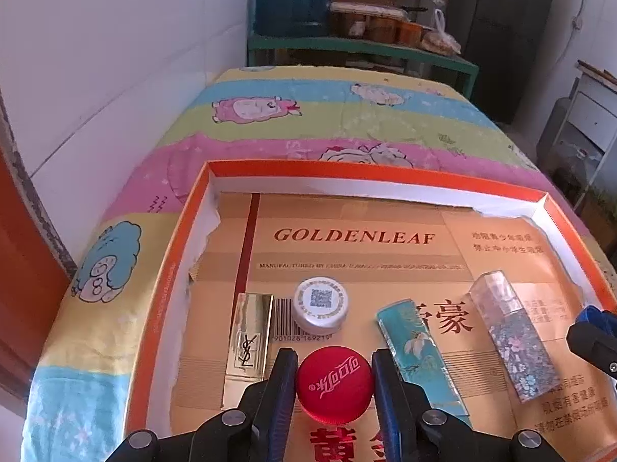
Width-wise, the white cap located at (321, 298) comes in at 2.8 cm.
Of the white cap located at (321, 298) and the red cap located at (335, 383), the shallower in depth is the red cap.
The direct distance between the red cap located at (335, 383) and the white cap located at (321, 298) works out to 5.9 cm.
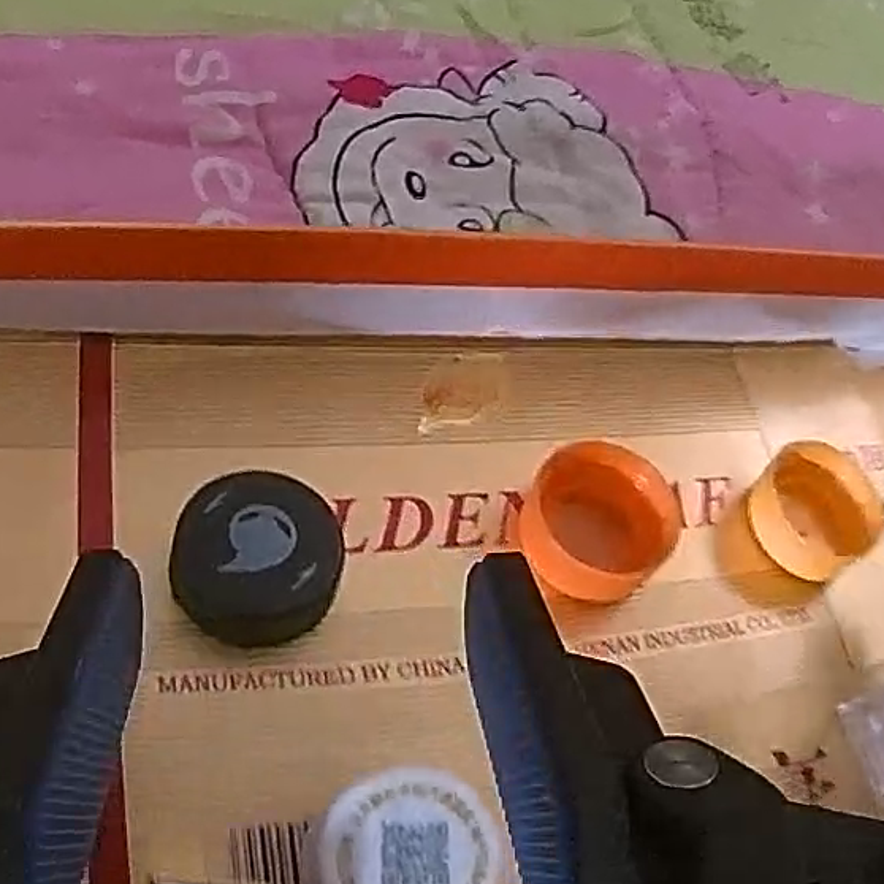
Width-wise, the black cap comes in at 2.8 cm.
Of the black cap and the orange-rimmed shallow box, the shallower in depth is the black cap.
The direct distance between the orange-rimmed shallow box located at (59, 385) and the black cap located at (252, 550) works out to 5.4 cm.
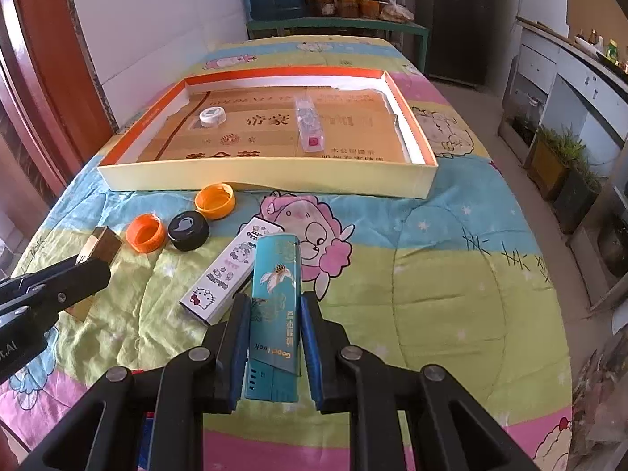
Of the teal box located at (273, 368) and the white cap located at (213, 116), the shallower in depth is the teal box.
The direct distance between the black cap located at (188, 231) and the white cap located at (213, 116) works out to 16.3 cm.
